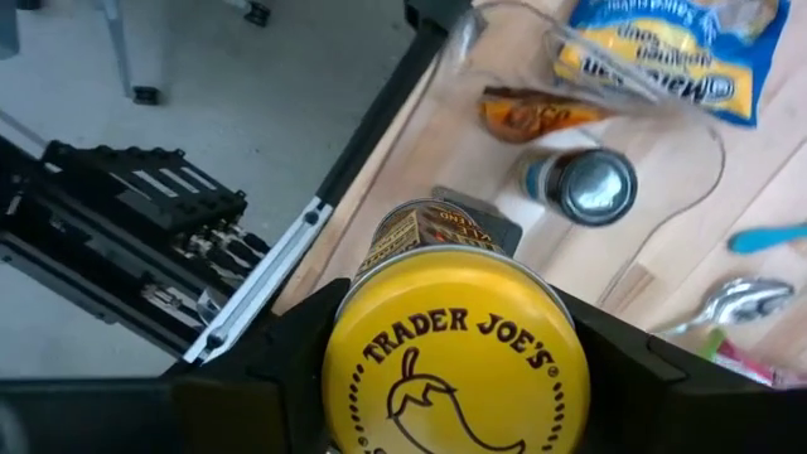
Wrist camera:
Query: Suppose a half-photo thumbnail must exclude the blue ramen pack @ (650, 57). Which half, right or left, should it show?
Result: left
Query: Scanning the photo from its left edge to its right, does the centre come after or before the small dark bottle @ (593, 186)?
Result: before
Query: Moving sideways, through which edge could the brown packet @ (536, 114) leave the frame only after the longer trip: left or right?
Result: left
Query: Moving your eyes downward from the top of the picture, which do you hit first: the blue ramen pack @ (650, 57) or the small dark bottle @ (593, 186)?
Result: the blue ramen pack
